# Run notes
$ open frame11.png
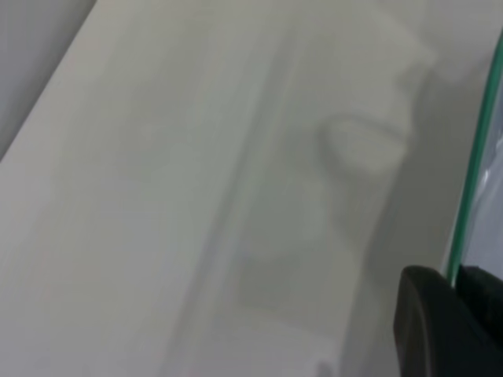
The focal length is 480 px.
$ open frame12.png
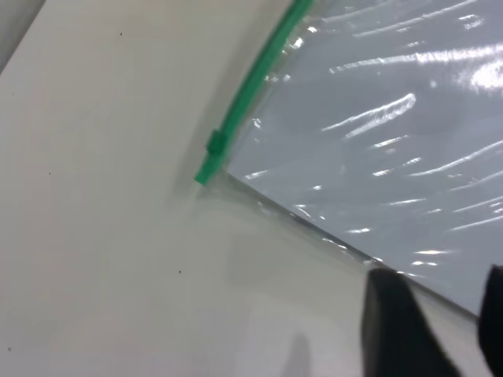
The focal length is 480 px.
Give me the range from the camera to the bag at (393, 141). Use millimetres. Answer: About 266 mm
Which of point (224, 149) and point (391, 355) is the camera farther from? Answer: Point (224, 149)
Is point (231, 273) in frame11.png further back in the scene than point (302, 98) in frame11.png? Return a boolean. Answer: False
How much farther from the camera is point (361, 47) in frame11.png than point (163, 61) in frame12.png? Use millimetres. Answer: 47 mm
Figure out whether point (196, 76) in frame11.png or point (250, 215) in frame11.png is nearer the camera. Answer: Point (250, 215) in frame11.png
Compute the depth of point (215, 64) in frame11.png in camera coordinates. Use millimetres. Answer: About 346 mm
